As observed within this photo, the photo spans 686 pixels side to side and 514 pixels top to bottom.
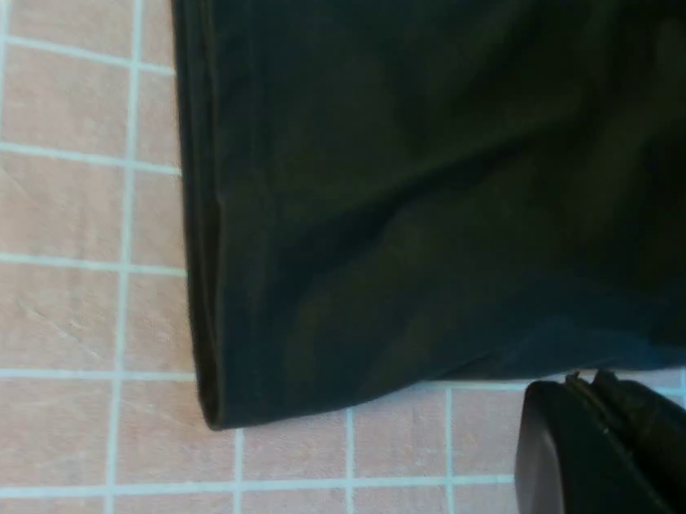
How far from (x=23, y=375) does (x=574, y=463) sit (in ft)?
0.680

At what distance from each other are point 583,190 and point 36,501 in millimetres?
275

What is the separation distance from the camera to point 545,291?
342 millimetres

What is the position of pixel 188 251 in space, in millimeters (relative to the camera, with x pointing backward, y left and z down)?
(-279, 59, -2)

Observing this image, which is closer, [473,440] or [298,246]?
[298,246]

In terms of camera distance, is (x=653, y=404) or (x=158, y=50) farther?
(x=158, y=50)

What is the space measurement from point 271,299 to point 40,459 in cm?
9.9

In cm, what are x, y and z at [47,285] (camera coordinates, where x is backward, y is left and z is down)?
(-25.6, 10.5, 1.0)

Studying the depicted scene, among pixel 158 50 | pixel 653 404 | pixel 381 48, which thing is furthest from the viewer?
pixel 381 48

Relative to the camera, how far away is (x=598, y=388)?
0.373 ft

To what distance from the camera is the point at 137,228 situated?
0.899ft

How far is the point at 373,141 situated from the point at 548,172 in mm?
95

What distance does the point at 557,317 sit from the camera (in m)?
0.347

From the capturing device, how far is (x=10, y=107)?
0.257m

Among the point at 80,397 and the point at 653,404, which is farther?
the point at 80,397

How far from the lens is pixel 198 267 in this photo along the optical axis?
0.278 meters

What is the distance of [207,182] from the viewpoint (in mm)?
284

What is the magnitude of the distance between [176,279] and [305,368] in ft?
0.200

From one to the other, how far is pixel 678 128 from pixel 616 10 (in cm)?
7.0

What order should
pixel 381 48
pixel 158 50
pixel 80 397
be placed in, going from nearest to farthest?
1. pixel 80 397
2. pixel 158 50
3. pixel 381 48

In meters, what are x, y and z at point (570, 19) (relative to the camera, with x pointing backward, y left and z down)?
(-0.380, -0.115, -0.120)

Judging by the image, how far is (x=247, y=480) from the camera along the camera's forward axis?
281 mm

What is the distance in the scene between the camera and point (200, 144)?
0.935 ft
